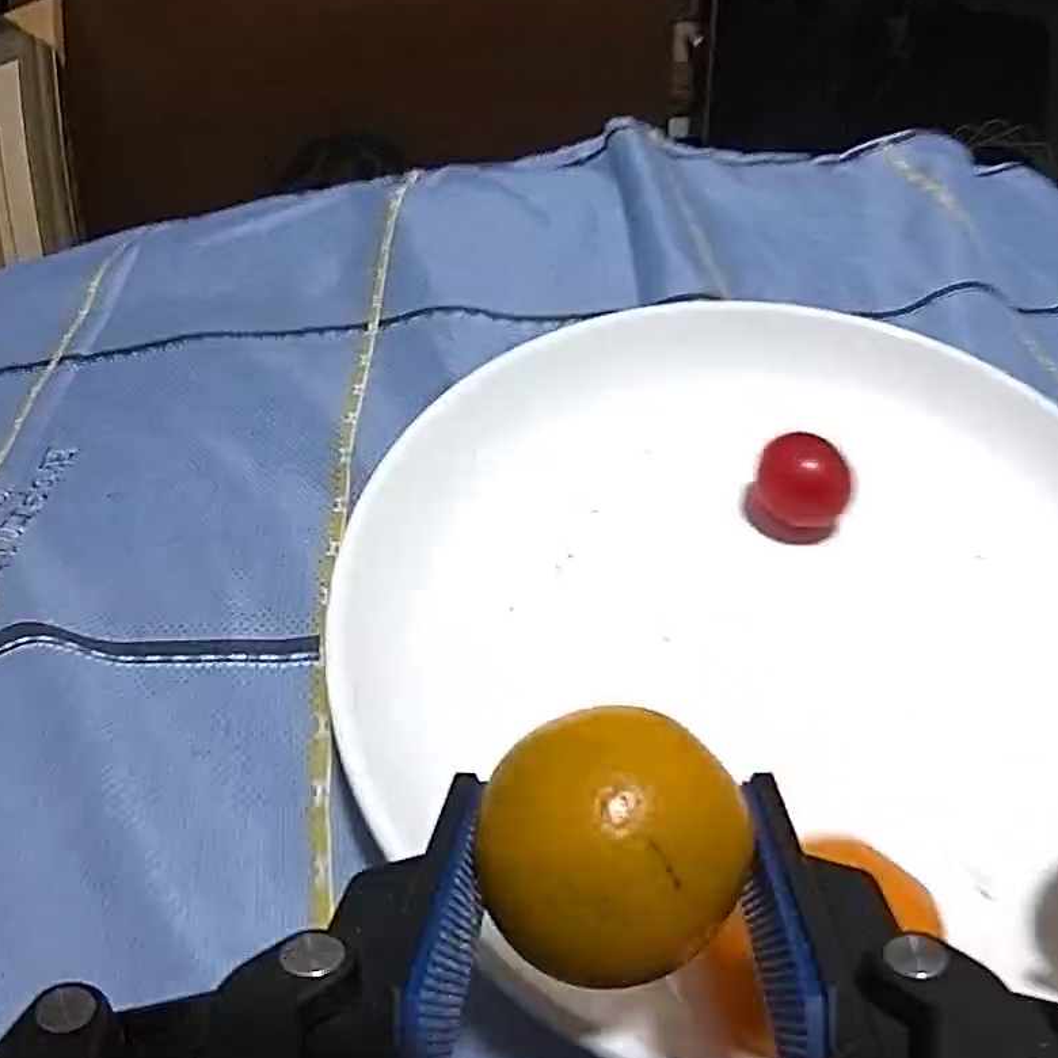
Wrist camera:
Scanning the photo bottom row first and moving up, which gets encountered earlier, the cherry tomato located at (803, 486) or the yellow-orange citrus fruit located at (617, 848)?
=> the yellow-orange citrus fruit
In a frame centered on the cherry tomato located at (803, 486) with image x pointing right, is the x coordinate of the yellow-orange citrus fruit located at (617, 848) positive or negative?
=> negative
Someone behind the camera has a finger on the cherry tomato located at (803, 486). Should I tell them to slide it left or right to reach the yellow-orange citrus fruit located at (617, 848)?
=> left
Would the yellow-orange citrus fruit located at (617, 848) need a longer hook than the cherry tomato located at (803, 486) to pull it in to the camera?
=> no
